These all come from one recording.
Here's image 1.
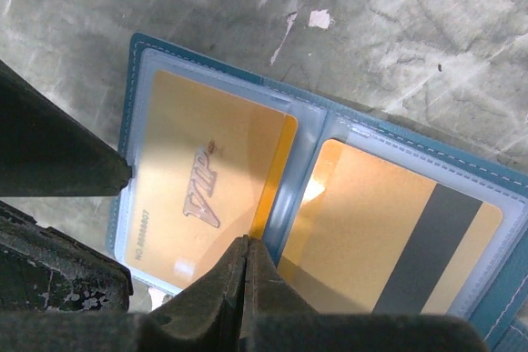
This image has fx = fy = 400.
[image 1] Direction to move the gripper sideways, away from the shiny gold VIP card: left.
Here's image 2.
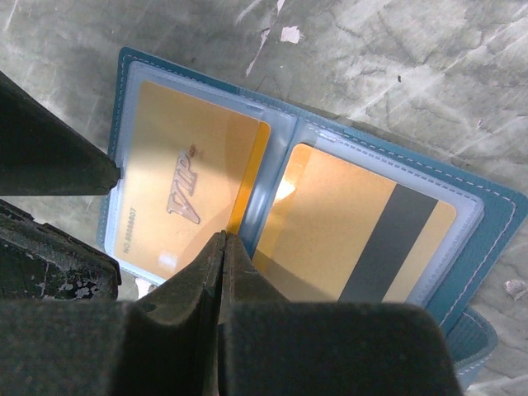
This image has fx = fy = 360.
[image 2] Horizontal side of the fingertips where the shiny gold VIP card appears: right
